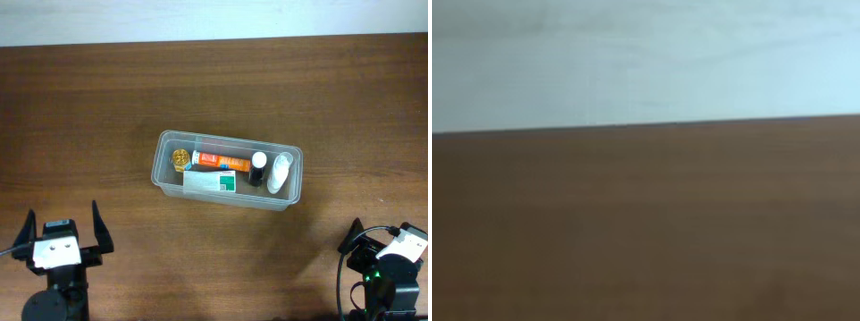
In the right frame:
Could you tell me how far apart the spot at (712, 122) and the spot at (491, 115) really are? Reply in plain English.
=> About 0.249 metres, straight-line.
In this image, is the spot at (786, 145) over 0.3 metres away from the camera? (Y/N)
=> Y.
Let me know the depth of the spot at (712, 122). Reply in plain English.
=> Somewhere near 0.689 metres.
What's the depth to the spot at (491, 115)? Reply in plain English.
=> The spot at (491, 115) sits about 0.703 metres away.
